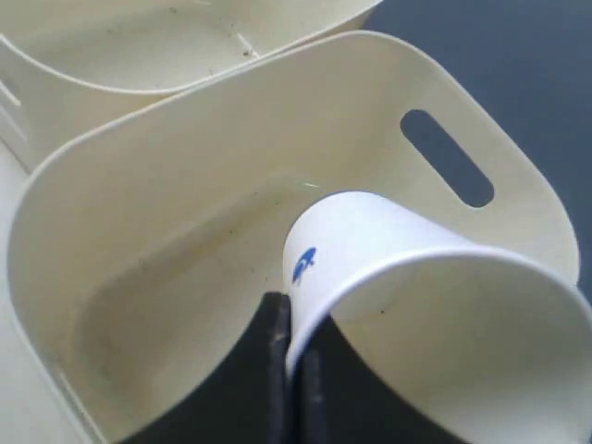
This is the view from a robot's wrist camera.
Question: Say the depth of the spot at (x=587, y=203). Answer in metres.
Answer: Somewhere near 0.491 m.

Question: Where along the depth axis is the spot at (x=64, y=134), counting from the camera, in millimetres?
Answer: It's 198 mm away.

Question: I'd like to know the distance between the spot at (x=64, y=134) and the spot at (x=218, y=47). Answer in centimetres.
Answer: Approximately 22.2 cm.

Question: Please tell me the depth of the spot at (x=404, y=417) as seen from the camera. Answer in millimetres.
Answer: The depth is 66 mm.

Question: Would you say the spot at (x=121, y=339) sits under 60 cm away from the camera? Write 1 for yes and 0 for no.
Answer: 1

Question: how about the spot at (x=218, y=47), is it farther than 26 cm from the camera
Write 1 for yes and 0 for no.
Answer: 1

